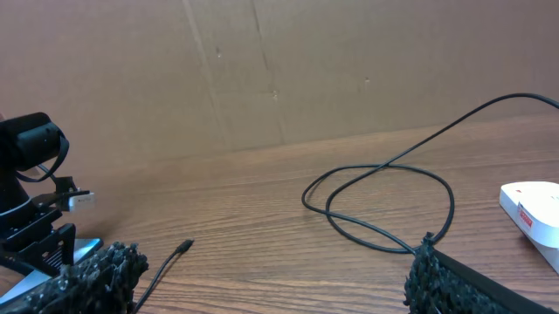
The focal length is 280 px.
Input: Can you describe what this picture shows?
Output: A brown wooden surface with a brown panel behind it holds a looped black cable, a white object on the right and a black device on the left, with dark textured gripper fingers at the bottom edge.
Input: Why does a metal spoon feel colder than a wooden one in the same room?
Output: Metal conducts heat away from your hand faster than wood does.
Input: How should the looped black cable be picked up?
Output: Grip it gently and lift it slowly so it doesn't kink or snag.
Input: The spot at pixel (x=181, y=22) is how far from the camera? In mm, please.
Output: 594 millimeters
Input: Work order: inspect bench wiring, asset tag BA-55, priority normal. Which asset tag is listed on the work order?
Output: BA-55
Input: Find the depth of the spot at pixel (x=134, y=105). In mm, please.
Output: 707 millimeters
